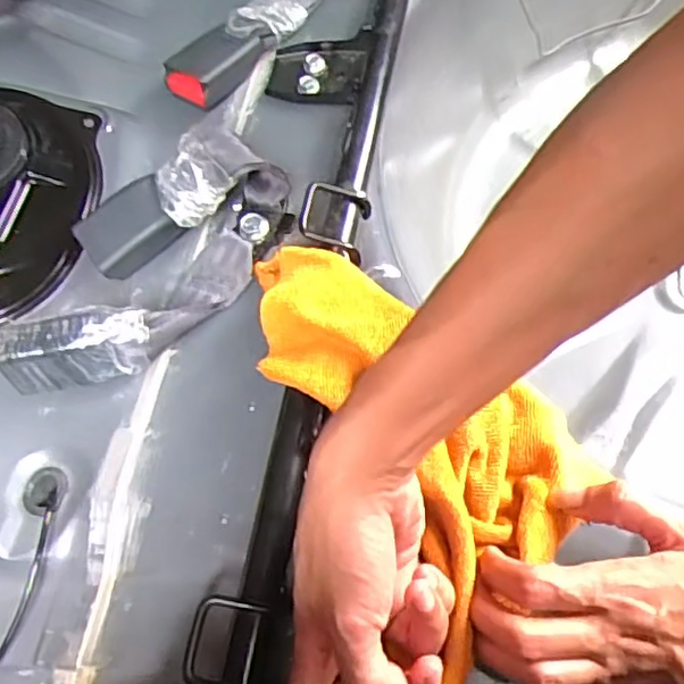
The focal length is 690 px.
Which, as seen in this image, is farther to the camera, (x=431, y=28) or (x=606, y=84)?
(x=431, y=28)

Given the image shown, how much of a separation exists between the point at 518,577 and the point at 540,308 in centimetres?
14.6

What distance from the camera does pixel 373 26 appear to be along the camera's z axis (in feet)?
1.854

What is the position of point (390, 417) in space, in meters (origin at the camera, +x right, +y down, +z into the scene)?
(0.022, 0.034, 0.317)

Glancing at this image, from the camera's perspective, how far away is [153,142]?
57.9 centimetres

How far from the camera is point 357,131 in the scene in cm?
52.2

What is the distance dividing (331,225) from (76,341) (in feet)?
0.618

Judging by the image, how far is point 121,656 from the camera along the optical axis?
427mm

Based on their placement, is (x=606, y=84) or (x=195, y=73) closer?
(x=606, y=84)

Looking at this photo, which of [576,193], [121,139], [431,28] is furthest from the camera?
[431,28]

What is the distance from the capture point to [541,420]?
435 mm

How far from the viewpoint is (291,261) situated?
0.476 meters

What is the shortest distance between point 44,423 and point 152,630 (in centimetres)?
16.1

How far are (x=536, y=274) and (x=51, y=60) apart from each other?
51.1 cm

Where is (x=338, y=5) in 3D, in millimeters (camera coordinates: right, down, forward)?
(-4, -300, 619)

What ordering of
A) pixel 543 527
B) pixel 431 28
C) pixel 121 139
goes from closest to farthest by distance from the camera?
pixel 543 527, pixel 121 139, pixel 431 28

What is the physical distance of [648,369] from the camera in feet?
2.149

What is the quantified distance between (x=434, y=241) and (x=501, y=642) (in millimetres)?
495

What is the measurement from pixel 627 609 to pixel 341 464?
0.530 feet

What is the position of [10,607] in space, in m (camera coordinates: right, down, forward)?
(-0.216, 0.173, 0.454)

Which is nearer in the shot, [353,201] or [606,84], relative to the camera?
[606,84]

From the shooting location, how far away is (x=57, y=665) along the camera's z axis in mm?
429

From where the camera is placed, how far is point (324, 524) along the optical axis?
330 mm
